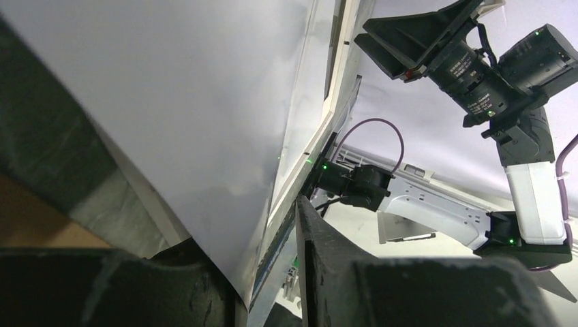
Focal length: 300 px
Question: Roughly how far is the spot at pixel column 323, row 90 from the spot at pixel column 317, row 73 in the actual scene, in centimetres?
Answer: 6.4

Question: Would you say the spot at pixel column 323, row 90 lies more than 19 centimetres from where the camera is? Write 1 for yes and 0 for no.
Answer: 1

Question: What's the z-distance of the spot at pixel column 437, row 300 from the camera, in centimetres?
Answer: 3.1

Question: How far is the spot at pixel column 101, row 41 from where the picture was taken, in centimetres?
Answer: 9.6

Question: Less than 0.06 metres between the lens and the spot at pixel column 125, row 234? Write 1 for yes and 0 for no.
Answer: 0

